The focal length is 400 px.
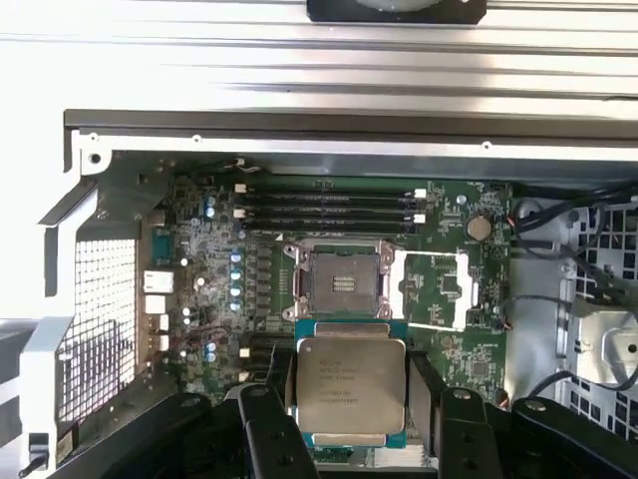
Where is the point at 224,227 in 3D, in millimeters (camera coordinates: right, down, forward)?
(-82, -15, 338)

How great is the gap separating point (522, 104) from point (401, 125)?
2.33 inches

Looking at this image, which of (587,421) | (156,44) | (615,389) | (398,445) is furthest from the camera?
(615,389)

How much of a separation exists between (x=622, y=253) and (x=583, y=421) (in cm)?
25.6

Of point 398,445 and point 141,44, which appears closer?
point 398,445

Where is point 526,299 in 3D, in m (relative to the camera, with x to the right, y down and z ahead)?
(0.187, 0.050, 0.354)

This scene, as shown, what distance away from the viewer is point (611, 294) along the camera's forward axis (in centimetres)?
28.3

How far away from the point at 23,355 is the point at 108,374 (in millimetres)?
81

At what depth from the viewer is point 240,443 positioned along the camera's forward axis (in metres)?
0.104

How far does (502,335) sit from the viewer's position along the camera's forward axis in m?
0.342

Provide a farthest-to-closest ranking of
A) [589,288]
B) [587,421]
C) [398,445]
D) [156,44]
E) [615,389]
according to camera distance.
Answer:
[589,288], [615,389], [156,44], [398,445], [587,421]

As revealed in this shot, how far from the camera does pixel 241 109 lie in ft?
0.612

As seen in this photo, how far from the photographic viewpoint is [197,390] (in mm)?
344

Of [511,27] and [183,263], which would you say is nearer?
[511,27]

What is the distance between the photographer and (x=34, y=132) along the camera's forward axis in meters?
0.189

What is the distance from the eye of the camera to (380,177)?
33.4cm

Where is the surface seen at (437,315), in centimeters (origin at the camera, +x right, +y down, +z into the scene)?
(10.1, 6.2, 34.0)

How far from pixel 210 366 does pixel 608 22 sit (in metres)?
0.352

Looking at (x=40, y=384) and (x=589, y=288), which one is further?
(x=589, y=288)

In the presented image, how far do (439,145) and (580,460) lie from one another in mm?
138

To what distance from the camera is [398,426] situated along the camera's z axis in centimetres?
15.6

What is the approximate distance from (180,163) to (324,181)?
0.381ft

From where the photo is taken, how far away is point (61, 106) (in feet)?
0.615
